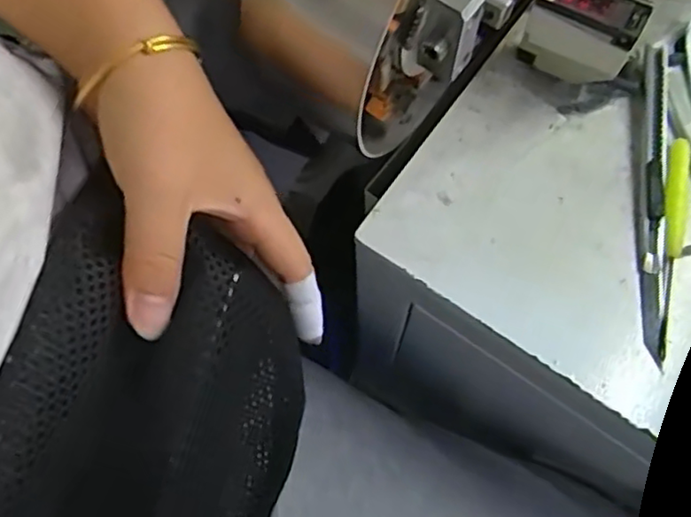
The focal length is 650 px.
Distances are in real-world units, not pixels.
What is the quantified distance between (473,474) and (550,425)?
59 mm

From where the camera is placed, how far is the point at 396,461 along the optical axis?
1.324ft

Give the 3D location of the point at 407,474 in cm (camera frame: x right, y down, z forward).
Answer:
(3.8, 13.3, 39.8)

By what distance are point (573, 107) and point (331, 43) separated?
0.15m

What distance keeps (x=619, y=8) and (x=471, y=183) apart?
10.5 cm

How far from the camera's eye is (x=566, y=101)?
35.3 cm

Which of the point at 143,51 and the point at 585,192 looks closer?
the point at 143,51

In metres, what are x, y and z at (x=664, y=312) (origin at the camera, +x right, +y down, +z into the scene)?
(0.155, 0.026, 0.315)

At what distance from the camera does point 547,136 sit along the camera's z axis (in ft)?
1.14

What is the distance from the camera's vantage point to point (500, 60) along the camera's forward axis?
1.194 ft

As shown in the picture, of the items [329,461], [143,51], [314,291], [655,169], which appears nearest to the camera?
[143,51]

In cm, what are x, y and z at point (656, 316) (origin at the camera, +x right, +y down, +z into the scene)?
(15.0, 2.8, 31.5)

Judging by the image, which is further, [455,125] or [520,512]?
[520,512]

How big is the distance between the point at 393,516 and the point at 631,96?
0.886 ft

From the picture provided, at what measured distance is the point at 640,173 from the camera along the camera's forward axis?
1.086 ft

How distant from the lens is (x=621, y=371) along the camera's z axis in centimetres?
30.6

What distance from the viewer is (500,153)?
34.5 centimetres

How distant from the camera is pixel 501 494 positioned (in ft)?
1.36

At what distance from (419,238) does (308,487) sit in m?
0.16

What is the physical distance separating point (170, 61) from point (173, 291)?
0.286ft

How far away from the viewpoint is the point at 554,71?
34.5 cm

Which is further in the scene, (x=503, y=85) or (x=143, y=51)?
(x=503, y=85)

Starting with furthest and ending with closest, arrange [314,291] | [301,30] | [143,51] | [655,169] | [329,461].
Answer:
1. [329,461]
2. [655,169]
3. [314,291]
4. [301,30]
5. [143,51]
